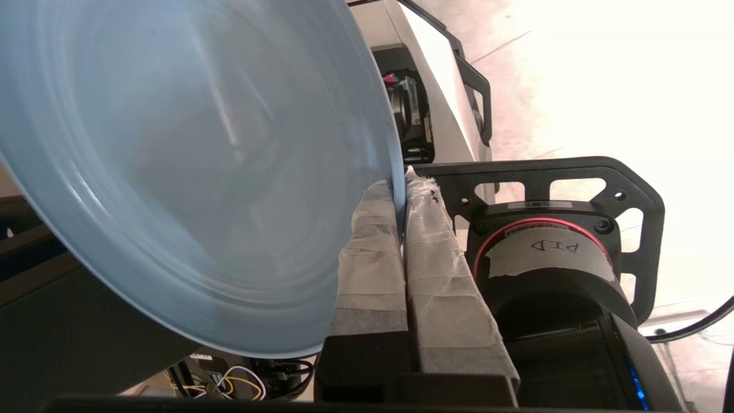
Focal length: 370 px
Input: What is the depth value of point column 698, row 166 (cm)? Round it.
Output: 96
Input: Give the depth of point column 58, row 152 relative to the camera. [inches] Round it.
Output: 7
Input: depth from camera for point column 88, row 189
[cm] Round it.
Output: 19
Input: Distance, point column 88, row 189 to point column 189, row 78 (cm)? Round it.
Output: 8
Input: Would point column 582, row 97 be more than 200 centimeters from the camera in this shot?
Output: Nope
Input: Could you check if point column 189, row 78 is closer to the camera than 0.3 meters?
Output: Yep
